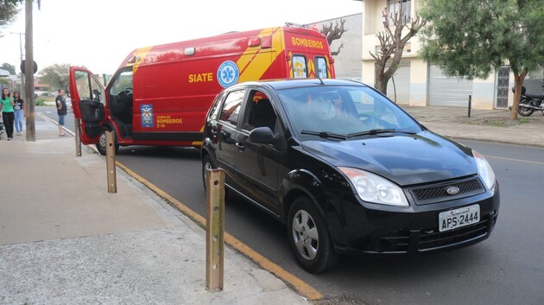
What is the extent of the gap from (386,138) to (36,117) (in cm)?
3128

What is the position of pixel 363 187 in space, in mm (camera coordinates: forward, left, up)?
(3738, -710, -267)

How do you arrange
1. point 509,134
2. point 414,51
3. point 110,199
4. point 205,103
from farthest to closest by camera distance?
1. point 414,51
2. point 509,134
3. point 205,103
4. point 110,199

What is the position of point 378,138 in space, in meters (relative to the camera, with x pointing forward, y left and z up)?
(4.53, -1.00, 0.13)

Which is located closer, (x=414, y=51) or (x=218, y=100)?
(x=218, y=100)

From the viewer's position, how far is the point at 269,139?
4.62 meters

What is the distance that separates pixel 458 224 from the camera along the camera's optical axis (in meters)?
3.82

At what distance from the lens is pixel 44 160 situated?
10.6 m

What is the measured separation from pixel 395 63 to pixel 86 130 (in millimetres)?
15299

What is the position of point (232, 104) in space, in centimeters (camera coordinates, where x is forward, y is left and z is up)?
(620, 50, 62)

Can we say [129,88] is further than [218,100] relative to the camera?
Yes

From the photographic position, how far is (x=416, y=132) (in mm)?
4918

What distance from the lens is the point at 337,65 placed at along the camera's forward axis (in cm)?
4200

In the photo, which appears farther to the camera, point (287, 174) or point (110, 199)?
point (110, 199)

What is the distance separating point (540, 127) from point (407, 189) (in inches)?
605

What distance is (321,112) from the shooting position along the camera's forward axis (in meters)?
4.96

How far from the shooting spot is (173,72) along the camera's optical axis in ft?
35.5

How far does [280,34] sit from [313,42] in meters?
1.05

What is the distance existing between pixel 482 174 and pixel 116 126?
9.60 metres

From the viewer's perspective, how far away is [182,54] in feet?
35.1

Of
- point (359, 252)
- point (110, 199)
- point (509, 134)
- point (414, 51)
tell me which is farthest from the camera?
point (414, 51)

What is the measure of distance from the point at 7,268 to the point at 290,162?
2.60m

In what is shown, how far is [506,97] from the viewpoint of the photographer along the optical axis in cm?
2477
